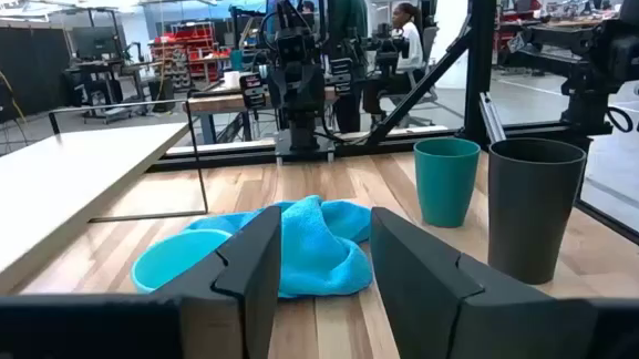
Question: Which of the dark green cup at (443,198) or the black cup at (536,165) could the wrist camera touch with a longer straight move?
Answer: The dark green cup.

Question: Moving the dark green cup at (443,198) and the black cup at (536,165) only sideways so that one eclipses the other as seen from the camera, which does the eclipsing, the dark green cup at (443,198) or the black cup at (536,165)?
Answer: The black cup.

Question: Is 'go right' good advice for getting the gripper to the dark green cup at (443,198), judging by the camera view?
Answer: Yes.

